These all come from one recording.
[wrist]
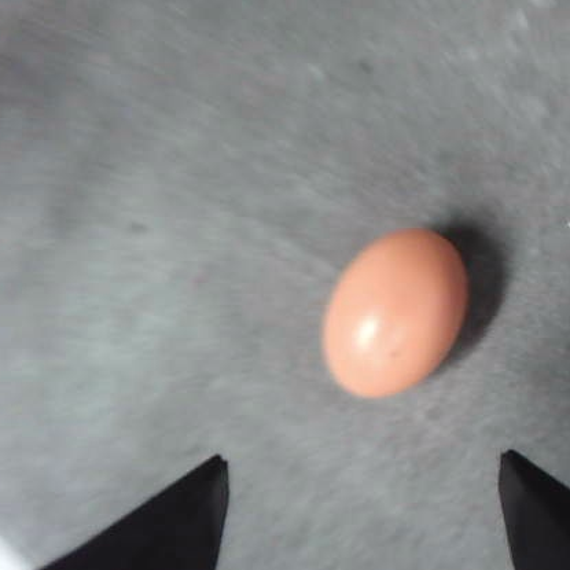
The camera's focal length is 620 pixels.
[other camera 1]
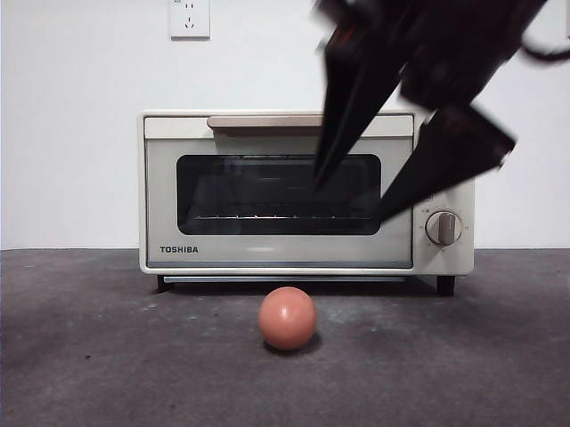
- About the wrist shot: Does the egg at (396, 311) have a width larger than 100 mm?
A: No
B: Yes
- A: No
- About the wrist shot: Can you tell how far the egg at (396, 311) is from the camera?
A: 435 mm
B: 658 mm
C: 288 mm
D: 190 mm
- D: 190 mm
